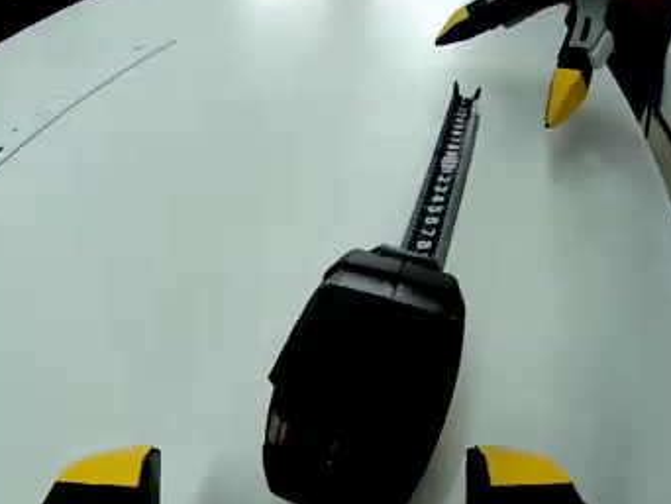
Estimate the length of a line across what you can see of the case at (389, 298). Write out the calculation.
Physical size ≈ 3.7 cm
Edges: (328, 268), (462, 335)
Apparent size = √((462 − 328)² + (335 − 268)²) = 150 px
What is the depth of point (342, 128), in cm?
29.6
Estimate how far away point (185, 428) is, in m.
0.152
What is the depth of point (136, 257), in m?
0.210
